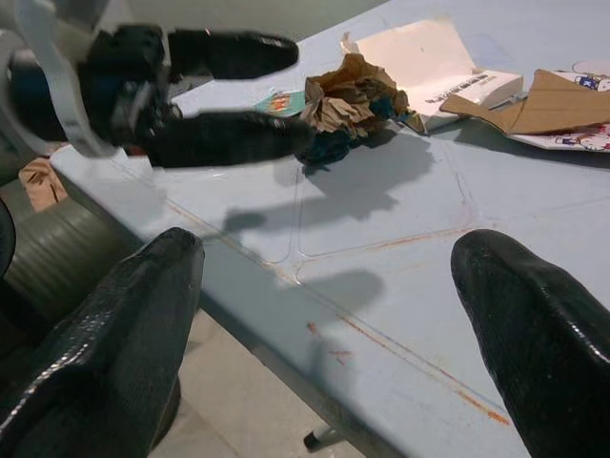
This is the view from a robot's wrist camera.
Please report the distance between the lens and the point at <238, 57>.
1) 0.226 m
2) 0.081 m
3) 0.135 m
1) 0.226 m
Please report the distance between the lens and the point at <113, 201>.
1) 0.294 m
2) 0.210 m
1) 0.294 m
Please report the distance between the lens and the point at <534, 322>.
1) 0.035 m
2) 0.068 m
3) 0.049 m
2) 0.068 m
